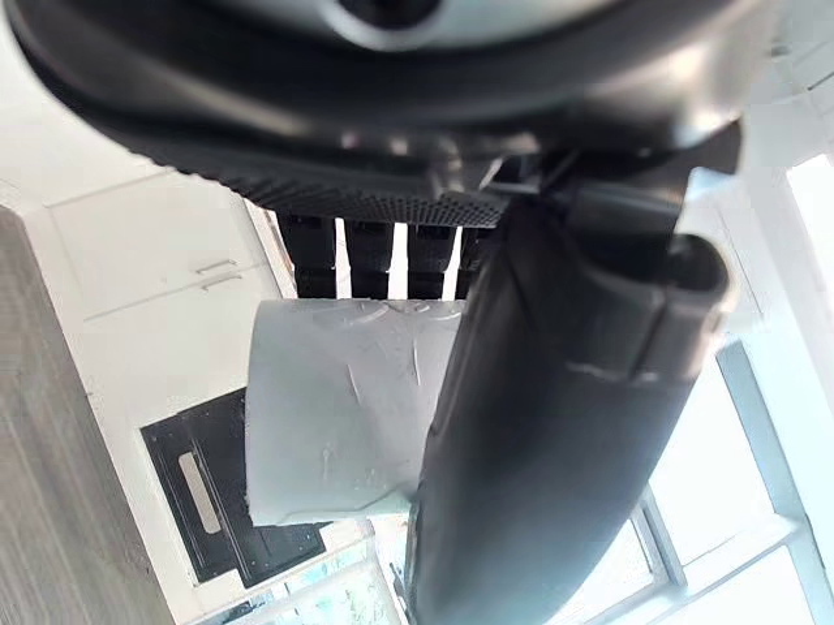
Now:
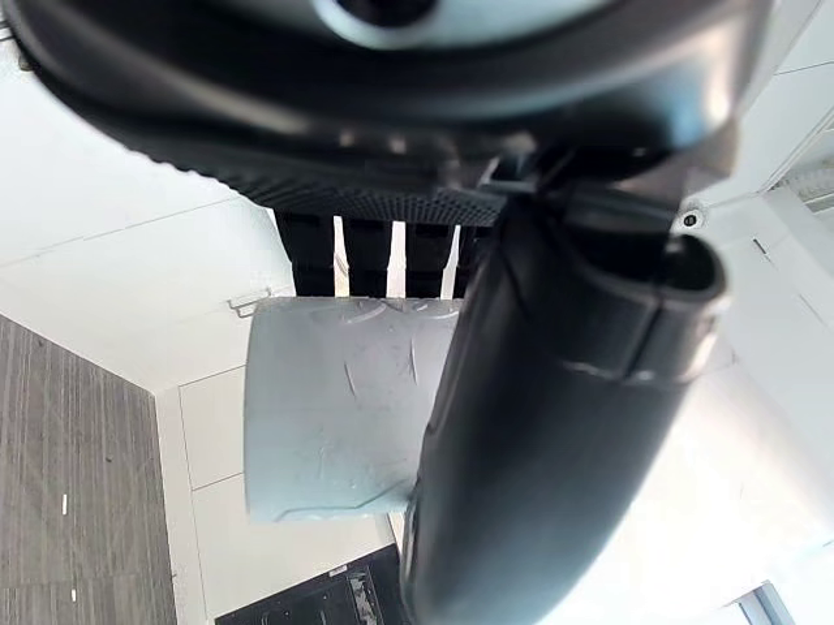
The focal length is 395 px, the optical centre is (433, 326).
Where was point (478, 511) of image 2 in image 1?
on the gripper
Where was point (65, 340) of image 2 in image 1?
out of view
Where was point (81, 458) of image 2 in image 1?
out of view
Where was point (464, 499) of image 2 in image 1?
on the gripper
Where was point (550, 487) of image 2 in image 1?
on the gripper
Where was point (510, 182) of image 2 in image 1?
on the gripper
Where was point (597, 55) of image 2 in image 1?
on the gripper
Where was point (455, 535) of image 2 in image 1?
on the gripper
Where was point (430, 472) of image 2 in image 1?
on the gripper
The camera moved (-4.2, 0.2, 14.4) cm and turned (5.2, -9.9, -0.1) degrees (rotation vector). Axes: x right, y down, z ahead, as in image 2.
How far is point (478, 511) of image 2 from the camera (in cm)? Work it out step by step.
Match in image 1: it moves with the camera, so can't triangulate
Depth ≈ 6.3 cm
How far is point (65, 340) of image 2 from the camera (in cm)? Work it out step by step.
Match in image 1: out of view, so can't triangulate
Depth ≈ 115.6 cm
